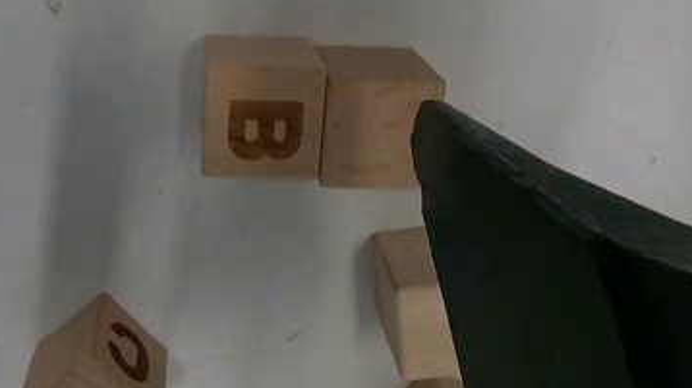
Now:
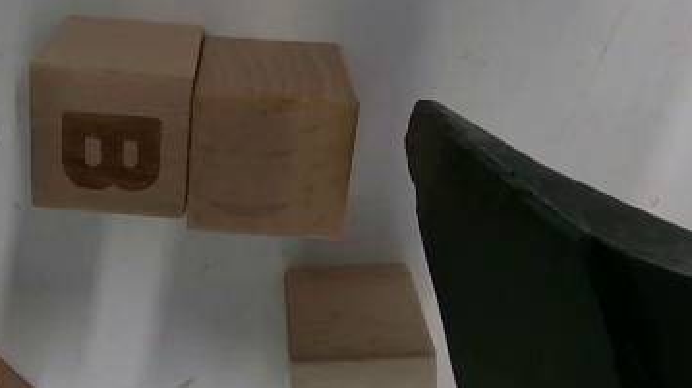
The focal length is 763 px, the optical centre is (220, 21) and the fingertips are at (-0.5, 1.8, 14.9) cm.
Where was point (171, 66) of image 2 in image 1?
[307, 62]
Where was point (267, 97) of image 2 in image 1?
[381, 81]
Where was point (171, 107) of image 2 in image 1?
[310, 92]
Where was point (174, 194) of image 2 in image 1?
[312, 159]
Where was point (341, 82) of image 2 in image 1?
[427, 70]
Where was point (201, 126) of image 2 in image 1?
[332, 106]
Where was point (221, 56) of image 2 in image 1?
[335, 57]
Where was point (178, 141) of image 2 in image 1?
[315, 118]
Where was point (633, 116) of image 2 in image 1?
[632, 94]
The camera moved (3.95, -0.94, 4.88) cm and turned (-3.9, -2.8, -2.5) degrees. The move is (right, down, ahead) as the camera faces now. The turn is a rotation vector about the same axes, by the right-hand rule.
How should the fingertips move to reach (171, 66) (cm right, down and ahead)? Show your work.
Same point in image 1: (307, 62)
Lens distortion: small
With the camera's turn undone = (307, 62) rotated by (3.9, 2.8, 2.5) degrees = (344, 15)
Parallax in x = 344 - 171 = 173 px
Pixels from centre = 344 - 220 = 124 px
Depth = (focal length · move right - pixels from centre · move ahead) / parallax = (763 · 3.95 - 124 · 4.88) / 173 = (3013.85 - 605.12) / 173 = 2408.73 / 173 = 13.9 cm
Right of the camera = (x - centre x) · depth / focal length = (171 - 220) · 13.9 / 763 = -0.9 cm
Down from the camera = (y - centre y) · depth / focal length = (66 - 21) · 13.9 / 763 = 0.8 cm
From the fingertips = (right, down, depth) - fingertips = (-0.9, 0.8, 13.9) - (-0.5, 1.8, 14.9) = (-0.4, -1.0, -1.0) cm
Between the fingers? maybe
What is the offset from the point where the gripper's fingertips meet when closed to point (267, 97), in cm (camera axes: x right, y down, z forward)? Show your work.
Same point in image 1: (381, 81)
Lens distortion: small
With the camera's turn undone = (381, 81) rotated by (3.9, 2.8, 2.5) degrees = (418, 37)
Parallax in x = 418 - 267 = 151 px
Pixels from centre = 418 - 220 = 198 px
Depth = (focal length · move right - pixels from centre · move ahead) / parallax = (763 · 3.95 - 198 · 4.88) / 151 = (3013.85 - 966.24) / 151 = 2047.61 / 151 = 13.6 cm
Right of the camera = (x - centre x) · depth / focal length = (267 - 220) · 13.6 / 763 = 0.8 cm
Down from the camera = (y - centre y) · depth / focal length = (97 - 21) · 13.6 / 763 = 1.4 cm
From the fingertips = (right, down, depth) - fingertips = (0.8, 1.4, 13.6) - (-0.5, 1.8, 14.9) = (1.3, -0.4, -1.3) cm
Between the fingers? maybe
